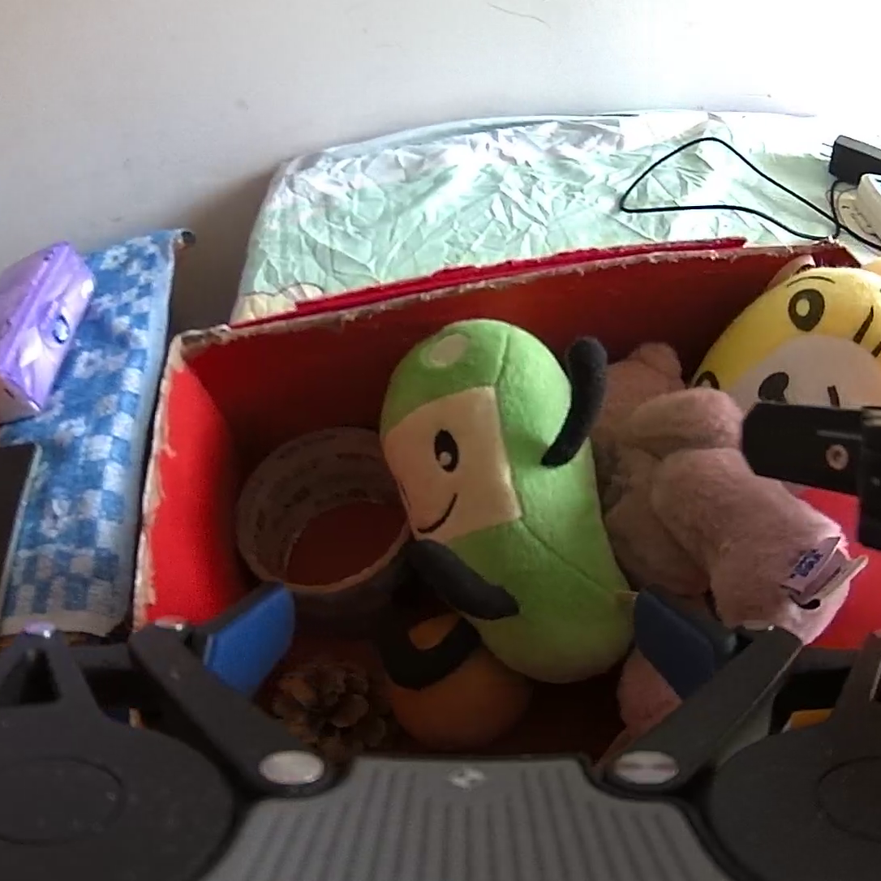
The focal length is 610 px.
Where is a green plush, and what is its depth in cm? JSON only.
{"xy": [487, 423], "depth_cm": 19.4}
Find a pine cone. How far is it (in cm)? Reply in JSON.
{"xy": [333, 708], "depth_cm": 21.8}
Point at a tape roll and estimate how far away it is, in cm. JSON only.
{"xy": [315, 474], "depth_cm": 29.0}
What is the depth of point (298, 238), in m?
0.480
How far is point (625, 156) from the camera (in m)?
0.527
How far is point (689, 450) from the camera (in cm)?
18.7
